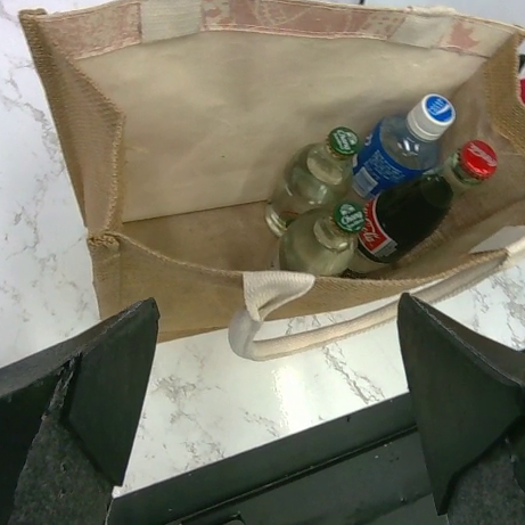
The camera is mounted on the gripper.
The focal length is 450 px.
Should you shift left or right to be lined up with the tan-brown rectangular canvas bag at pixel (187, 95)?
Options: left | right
left

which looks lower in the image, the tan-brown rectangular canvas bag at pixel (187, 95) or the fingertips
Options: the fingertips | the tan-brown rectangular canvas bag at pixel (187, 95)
the fingertips

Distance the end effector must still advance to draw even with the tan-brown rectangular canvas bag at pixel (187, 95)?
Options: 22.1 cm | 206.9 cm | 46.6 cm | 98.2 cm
22.1 cm

